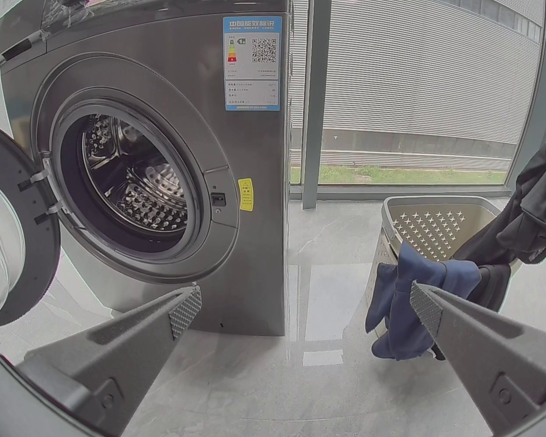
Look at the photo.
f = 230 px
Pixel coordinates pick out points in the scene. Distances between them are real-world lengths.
The spot at (261,127) and the spot at (259,272) are 28 cm apart.
The camera sees the spot at (206,300) at a depth of 52 cm.
The actual distance between the spot at (506,142) and the spot at (332,288) is close to 151 cm.
Comparing the spot at (437,82) and the spot at (261,127), the smaller distance from the camera belongs to the spot at (261,127).
The spot at (259,272) is at a depth of 44 cm.
From the lens, the spot at (332,288) is about 76 cm away.
In the real scene, the spot at (206,300) and the spot at (437,82) are separated by 132 cm, point to point.
From the viewpoint of this photo, the spot at (385,121) is 98 cm away.
